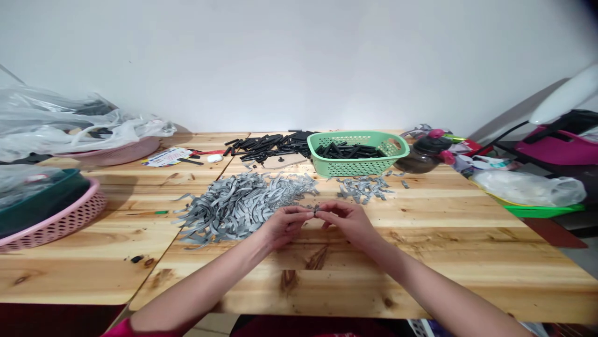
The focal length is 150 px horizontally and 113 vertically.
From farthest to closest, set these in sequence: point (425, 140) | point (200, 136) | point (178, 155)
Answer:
point (200, 136) > point (178, 155) > point (425, 140)

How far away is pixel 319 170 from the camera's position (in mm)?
458

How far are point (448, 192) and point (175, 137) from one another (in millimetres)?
1175

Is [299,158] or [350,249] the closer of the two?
[350,249]

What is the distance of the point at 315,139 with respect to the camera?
0.51 meters

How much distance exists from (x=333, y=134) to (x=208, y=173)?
0.47m

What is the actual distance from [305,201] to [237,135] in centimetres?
57.2

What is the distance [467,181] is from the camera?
453mm

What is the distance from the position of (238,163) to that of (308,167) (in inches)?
10.31

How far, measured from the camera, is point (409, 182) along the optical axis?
0.45m

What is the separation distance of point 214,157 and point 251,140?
0.19m

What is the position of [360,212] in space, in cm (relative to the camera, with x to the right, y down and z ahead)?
(10.8, 10.8, 26.3)

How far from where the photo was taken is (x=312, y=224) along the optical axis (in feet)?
1.12

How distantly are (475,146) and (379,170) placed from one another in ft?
2.55

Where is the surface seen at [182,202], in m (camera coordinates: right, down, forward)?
(-0.332, 0.131, 0.406)

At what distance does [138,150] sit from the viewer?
55.9cm

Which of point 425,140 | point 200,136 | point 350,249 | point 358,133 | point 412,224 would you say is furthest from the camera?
point 200,136

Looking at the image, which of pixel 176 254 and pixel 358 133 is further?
pixel 358 133

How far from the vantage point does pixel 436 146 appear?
0.39 m

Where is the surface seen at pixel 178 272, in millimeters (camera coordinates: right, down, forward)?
(-232, 262, 274)

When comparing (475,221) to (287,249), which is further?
(475,221)

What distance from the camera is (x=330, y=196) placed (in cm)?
41.3

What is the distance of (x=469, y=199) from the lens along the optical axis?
15.78 inches
